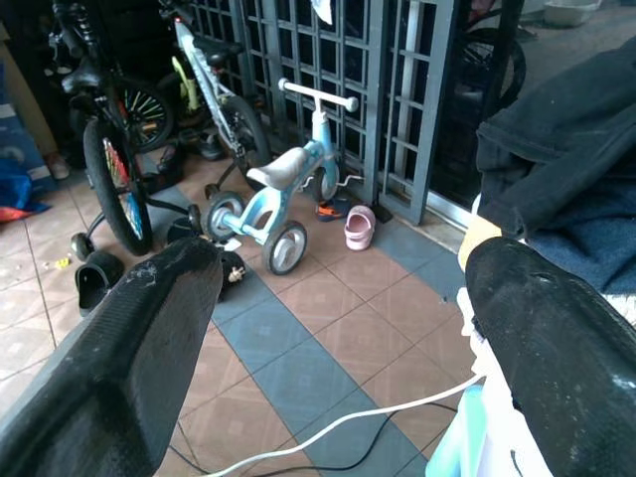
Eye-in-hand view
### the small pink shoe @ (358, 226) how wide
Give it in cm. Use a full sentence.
The physical width of the small pink shoe @ (358, 226) comes out to 10.2 centimetres.

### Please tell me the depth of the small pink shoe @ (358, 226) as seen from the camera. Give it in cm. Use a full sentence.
The small pink shoe @ (358, 226) appears at a camera distance of 138.5 centimetres.

